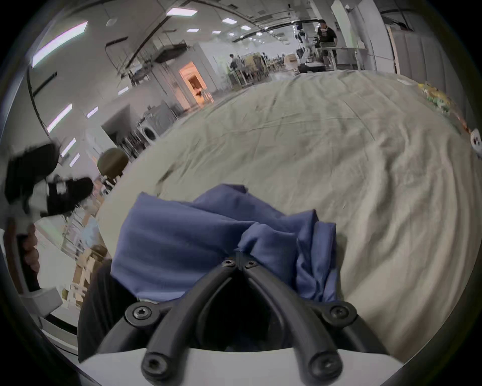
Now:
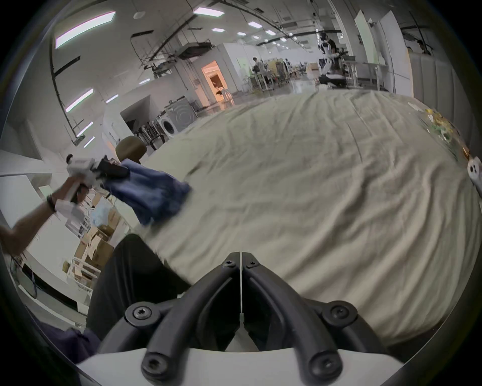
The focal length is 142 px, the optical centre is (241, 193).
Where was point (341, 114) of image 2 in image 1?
[331, 91]
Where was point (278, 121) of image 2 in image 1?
[261, 106]
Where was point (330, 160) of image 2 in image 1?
[336, 139]
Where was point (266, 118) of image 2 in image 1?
[246, 106]
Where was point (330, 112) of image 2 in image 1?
[319, 90]
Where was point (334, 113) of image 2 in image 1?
[324, 91]
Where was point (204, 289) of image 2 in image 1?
on the gripper
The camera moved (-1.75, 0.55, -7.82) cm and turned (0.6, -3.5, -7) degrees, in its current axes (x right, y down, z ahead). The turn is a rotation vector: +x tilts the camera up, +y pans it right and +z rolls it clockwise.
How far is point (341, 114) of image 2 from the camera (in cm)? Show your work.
Same point in image 1: (331, 91)
Lens distortion: too large to triangulate
Estimated depth ≈ 35.5 cm
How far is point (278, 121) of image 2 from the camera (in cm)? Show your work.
Same point in image 1: (261, 106)
Lens distortion: too large to triangulate
Estimated depth ≈ 45.4 cm
